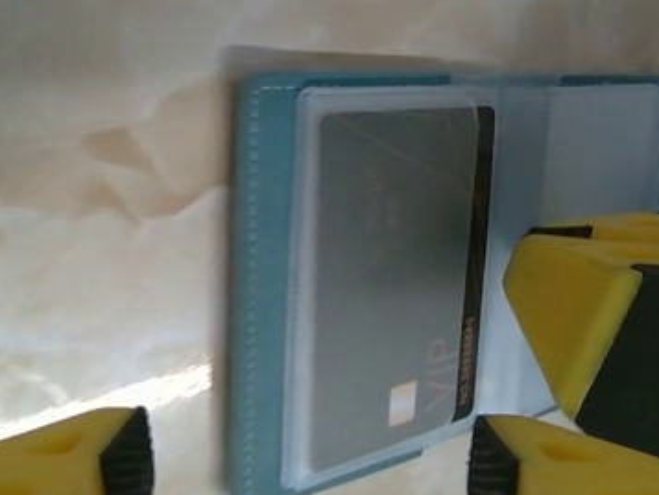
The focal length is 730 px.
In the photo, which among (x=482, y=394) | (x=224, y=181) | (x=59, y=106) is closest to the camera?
(x=59, y=106)

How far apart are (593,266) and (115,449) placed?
0.348 feet

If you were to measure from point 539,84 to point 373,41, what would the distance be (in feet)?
0.172

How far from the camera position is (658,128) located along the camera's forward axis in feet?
0.730

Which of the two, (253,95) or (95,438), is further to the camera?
(253,95)

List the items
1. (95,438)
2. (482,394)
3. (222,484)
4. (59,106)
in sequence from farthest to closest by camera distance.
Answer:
(482,394)
(222,484)
(59,106)
(95,438)

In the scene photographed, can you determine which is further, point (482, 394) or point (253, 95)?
point (482, 394)

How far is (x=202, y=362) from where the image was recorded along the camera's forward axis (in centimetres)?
16.5

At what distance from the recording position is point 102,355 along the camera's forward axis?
0.498 ft

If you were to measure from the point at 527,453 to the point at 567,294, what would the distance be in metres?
0.085

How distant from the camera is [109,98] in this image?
138mm

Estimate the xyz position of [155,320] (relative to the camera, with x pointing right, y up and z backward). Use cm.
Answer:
(-3.7, -1.5, -15.6)

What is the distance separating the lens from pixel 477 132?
0.182 m

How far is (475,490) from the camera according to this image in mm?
98

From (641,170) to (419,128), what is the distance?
0.299 ft

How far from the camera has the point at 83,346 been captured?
14.9 cm

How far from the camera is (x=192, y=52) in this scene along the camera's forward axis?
0.145m

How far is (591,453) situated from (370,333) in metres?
0.098

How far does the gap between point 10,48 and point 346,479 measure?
0.129 metres

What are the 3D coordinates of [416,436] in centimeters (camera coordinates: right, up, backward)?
(2.3, -5.0, -19.8)

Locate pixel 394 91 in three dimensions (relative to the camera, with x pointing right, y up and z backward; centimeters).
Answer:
(1.5, 3.6, -16.5)

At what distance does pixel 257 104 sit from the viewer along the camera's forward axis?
0.489 feet

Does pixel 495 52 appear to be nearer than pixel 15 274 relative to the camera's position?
No
